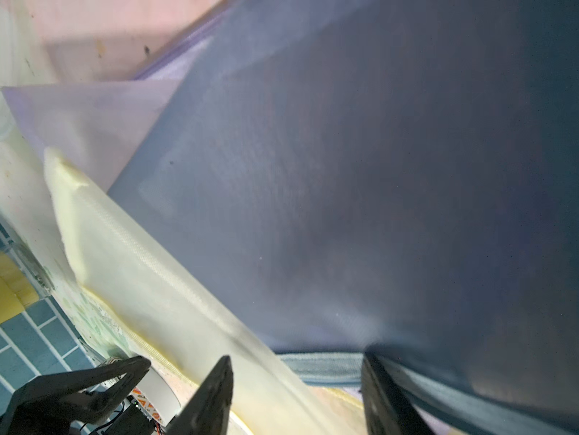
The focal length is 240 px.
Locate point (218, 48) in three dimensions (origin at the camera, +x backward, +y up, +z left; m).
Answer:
(-0.074, 0.046, 0.021)

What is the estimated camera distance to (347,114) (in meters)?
0.064

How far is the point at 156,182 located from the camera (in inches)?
4.45

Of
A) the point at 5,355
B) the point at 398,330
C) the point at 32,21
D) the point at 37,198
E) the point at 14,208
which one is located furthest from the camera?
the point at 5,355

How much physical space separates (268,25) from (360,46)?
0.025 m

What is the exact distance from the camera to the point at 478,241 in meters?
0.063

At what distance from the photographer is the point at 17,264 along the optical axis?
41.8 cm

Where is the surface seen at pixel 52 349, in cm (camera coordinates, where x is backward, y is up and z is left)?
(-56.1, -28.6, 55.5)

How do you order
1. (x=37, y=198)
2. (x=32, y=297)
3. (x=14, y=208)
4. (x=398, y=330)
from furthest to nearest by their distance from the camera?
(x=32, y=297) → (x=14, y=208) → (x=37, y=198) → (x=398, y=330)

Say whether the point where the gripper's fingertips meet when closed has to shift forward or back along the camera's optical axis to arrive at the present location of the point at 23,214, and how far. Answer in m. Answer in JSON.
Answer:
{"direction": "forward", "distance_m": 0.234}

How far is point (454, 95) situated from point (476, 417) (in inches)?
3.81

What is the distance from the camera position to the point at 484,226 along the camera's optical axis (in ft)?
0.199

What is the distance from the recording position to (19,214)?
1.120 ft

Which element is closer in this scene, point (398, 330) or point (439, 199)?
point (439, 199)

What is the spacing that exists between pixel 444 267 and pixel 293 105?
6.1 centimetres

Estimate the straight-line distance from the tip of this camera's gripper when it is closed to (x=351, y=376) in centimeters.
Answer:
3.1

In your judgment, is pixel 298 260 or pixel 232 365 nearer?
pixel 298 260

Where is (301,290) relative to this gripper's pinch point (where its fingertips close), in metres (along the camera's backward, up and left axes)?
(-0.010, 0.024, -0.004)

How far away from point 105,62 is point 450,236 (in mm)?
141

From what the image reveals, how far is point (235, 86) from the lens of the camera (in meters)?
0.075

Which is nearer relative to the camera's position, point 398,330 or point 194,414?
point 194,414

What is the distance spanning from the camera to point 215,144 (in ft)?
0.287

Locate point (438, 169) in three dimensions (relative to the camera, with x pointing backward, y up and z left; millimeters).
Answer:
(-61, 11, -37)

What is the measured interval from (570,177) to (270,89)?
2.78 inches

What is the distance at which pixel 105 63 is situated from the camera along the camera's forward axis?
4.08 inches

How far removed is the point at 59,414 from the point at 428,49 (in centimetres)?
29.5

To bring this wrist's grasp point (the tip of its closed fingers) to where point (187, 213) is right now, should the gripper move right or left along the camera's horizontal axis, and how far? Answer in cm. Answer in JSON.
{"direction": "left", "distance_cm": 4.7}
